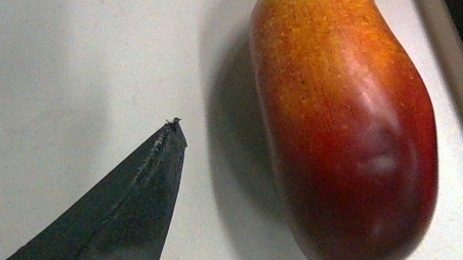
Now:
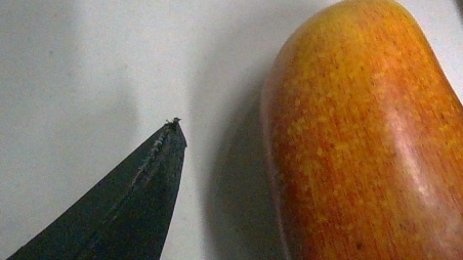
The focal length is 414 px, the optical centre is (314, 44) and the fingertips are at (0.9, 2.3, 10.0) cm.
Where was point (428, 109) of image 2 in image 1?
[354, 12]
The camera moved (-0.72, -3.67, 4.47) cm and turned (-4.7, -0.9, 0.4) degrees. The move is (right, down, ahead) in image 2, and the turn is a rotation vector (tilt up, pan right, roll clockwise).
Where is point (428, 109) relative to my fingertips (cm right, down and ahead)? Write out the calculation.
Match in image 1: (354, 12)
Lens distortion: small
Corrected for the turn = (354, 12) rotated by (4.7, 0.9, -0.4) degrees = (361, -23)
Parallax in y = -23 - 109 = -132 px
Pixels from centre = -23 - 44 = -67 px
Depth = (focal length * move down - pixels from centre * move ahead) / parallax = (414 * (-3.67) - (-67) * 4.47) / (-132) = (-1519.38 - (-299.49)) / (-132) = -1219.89 / (-132) = 9.2 cm
Right of the camera = (x - centre x) * depth / focal length = (428 - 314) * 9.2 / 414 = 2.5 cm
Down from the camera = (y - centre y) * depth / focal length = (109 - 44) * 9.2 / 414 = 1.4 cm
From the fingertips = (right, down, depth) - fingertips = (2.5, 1.4, 9.2) - (0.9, 2.3, 10.0) = (1.6, -0.9, -0.8) cm
Between the fingers? maybe
